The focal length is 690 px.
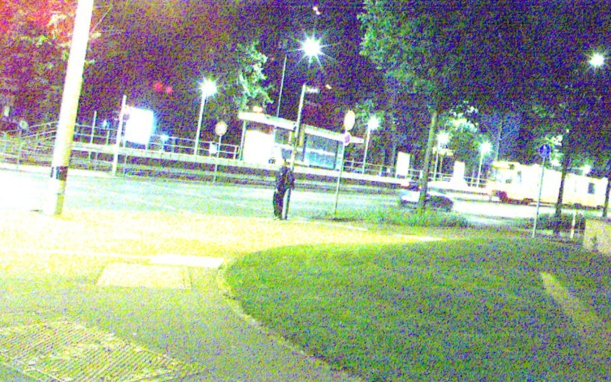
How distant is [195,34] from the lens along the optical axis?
5800 cm

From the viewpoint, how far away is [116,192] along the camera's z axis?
23104 millimetres

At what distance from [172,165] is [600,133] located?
24475 mm

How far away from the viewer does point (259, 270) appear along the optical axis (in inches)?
343

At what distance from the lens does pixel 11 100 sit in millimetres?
65464

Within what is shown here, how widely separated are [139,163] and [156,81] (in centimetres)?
2730

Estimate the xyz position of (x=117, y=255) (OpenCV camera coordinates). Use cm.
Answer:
(-246, 83, 974)

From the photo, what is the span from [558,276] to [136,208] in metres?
14.1

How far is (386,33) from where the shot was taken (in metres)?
24.6

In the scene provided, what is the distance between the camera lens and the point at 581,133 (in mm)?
32943

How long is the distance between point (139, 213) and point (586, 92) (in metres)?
24.8

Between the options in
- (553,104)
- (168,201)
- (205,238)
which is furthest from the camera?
(553,104)

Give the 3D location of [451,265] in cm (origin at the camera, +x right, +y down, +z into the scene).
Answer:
(167, 82, 776)

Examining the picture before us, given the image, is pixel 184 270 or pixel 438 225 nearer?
pixel 184 270

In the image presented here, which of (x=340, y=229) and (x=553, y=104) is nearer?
(x=340, y=229)

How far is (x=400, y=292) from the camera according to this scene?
6.85m

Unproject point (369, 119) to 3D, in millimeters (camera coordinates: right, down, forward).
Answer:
(6734, -7145, 71679)

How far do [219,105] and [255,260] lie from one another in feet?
163

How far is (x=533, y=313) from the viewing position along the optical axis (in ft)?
19.3

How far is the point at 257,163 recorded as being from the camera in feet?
158

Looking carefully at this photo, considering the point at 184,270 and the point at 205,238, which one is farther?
the point at 205,238

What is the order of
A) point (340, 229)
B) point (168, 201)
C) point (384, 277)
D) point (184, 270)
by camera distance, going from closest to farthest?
point (384, 277)
point (184, 270)
point (340, 229)
point (168, 201)

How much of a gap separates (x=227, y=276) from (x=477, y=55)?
16233mm
